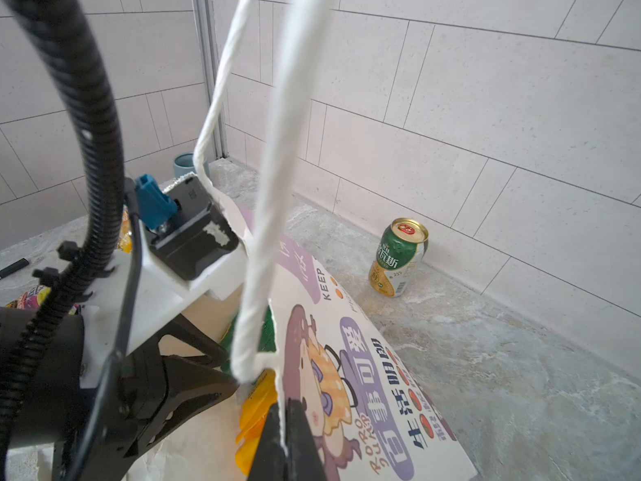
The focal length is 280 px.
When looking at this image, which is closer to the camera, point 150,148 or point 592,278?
point 592,278

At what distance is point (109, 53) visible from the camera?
0.524 m

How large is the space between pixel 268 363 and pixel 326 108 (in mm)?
554

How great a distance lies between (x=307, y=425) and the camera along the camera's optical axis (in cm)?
7.7

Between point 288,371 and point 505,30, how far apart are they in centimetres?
46.8

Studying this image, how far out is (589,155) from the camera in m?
0.393

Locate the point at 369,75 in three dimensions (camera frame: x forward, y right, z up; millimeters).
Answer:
(501, 77, 259)

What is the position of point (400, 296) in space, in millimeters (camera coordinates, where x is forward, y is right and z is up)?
(487, 133, -93)

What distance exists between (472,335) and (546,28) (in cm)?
37.3

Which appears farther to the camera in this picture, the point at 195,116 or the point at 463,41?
the point at 195,116

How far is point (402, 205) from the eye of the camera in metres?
0.566

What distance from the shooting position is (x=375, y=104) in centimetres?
51.6

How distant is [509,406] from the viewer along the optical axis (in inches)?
14.92

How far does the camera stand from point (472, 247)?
1.711 feet

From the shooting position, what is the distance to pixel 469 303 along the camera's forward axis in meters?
0.499

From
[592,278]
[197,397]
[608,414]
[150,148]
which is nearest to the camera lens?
[197,397]

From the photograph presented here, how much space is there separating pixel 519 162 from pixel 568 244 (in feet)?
0.431

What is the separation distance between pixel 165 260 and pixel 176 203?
2.4 cm

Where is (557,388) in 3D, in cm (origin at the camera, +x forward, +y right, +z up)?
(41.0, 32.2, -19.2)

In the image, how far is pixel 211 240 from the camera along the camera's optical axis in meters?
0.113

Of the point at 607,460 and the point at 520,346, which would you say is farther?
the point at 520,346

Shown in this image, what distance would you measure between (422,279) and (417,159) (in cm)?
19.9

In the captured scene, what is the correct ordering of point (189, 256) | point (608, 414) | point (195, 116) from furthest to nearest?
1. point (195, 116)
2. point (608, 414)
3. point (189, 256)
